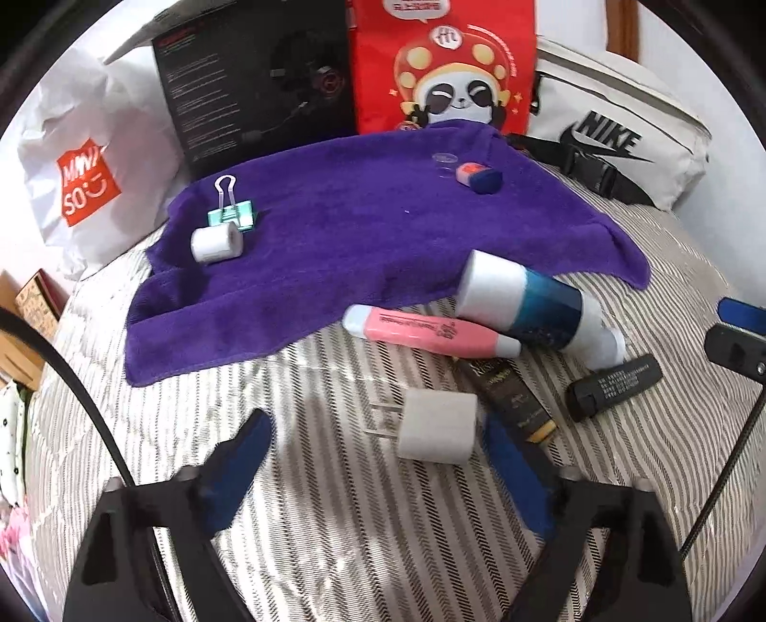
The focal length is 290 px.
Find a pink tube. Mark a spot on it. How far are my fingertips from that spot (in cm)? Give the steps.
Where the fingertips would meet: at (377, 408), depth ≈ 13.1 cm
Pink tube: at (440, 335), depth ≈ 13.4 cm
Ahead = object depth - fingertip depth = 13.4 - 13.1 = 0.3 cm
Right of the fingertips ≈ 2.9 cm
Down from the fingertips ≈ -3.3 cm
Total distance = √(ahead² + right² + down²) = √(0.3² + 2.9² + (-3.3)²) = 4.4 cm
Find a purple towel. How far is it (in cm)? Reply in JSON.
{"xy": [360, 219], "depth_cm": 21.6}
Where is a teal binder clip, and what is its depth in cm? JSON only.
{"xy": [235, 212], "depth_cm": 21.5}
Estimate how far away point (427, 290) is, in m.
0.16
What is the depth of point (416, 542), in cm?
9.8
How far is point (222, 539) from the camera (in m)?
0.10
